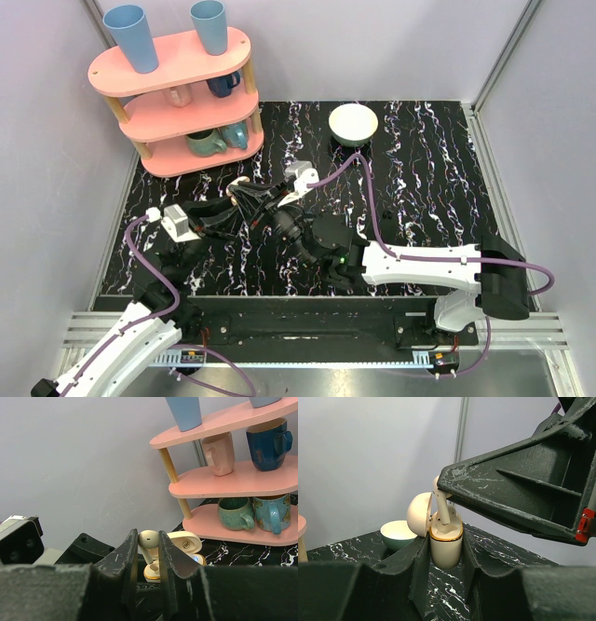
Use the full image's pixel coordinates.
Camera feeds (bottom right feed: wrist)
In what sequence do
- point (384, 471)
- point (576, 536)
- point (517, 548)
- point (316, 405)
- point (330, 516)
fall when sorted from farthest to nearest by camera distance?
point (517, 548) > point (384, 471) > point (330, 516) > point (316, 405) > point (576, 536)

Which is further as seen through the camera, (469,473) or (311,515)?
(311,515)

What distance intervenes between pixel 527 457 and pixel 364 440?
667mm

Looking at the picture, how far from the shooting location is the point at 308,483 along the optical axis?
1.827ft

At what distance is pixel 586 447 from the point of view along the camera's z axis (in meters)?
0.108

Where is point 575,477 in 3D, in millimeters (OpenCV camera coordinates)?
(77, -20, 107)

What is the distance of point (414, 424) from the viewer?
2.521 feet

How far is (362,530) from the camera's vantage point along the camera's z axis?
747mm

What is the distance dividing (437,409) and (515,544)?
731mm

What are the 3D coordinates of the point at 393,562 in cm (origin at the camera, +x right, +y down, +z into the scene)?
(-2.4, 2.3, 8.0)

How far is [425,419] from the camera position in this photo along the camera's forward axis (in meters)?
0.799

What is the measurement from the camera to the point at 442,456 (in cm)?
95.0

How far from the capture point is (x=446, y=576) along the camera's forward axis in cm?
57.8

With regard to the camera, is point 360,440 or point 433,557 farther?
point 360,440

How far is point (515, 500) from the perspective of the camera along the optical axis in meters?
0.109

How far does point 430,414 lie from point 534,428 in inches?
17.72

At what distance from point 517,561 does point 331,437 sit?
77.4 centimetres
